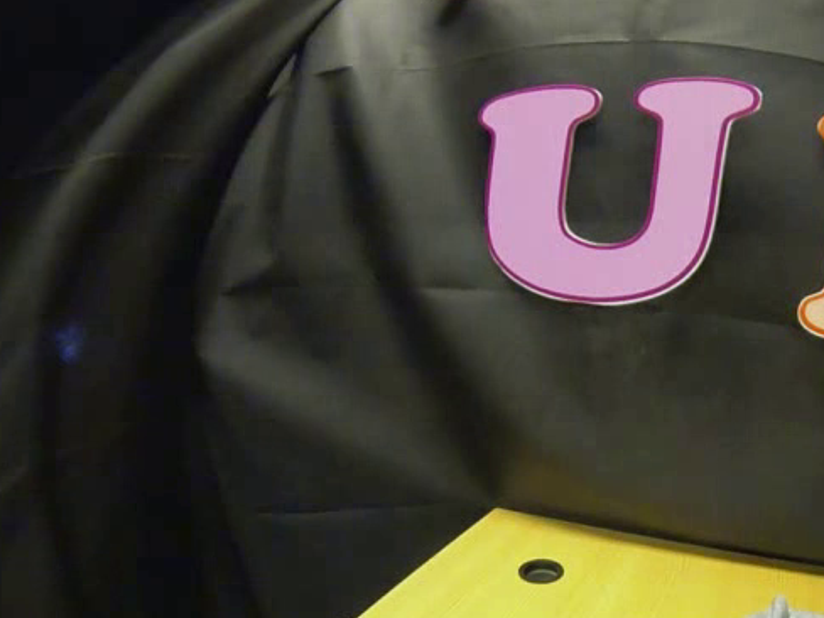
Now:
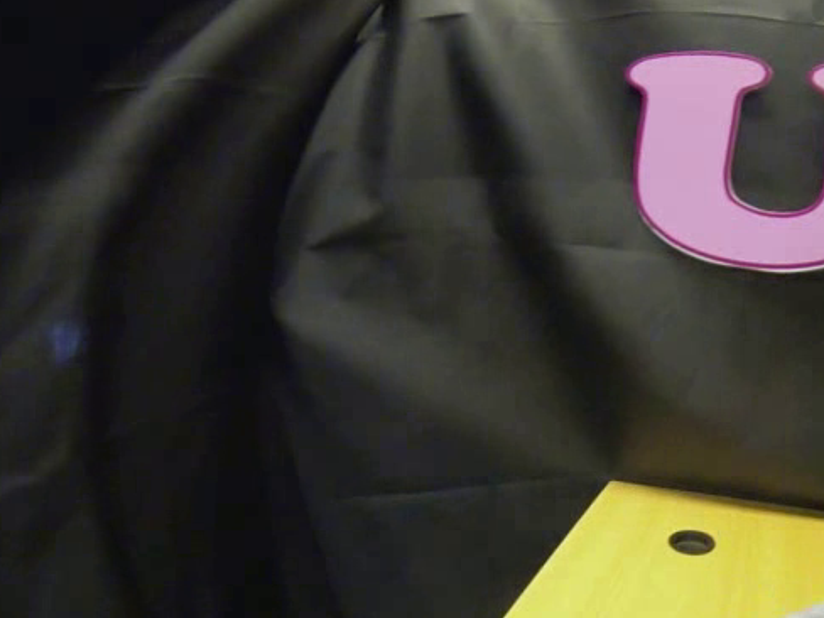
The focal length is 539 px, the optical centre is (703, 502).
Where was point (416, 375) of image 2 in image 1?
[311, 409]
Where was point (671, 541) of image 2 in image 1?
[522, 569]
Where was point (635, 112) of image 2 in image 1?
[486, 152]
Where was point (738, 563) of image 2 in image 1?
[577, 594]
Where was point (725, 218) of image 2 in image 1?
[560, 253]
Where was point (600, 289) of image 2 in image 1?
[462, 327]
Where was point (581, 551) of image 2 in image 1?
[436, 574]
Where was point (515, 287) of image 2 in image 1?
[392, 328]
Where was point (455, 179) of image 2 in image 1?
[339, 230]
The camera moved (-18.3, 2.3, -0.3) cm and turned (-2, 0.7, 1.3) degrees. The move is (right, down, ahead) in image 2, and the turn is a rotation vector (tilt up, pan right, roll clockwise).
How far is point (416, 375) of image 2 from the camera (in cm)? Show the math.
Match in image 1: (311, 409)
Lens distortion: too large to triangulate
Estimated depth ~ 55.0 cm
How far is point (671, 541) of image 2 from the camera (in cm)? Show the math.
Match in image 1: (522, 569)
Lens distortion: too large to triangulate
Estimated depth ~ 57.7 cm
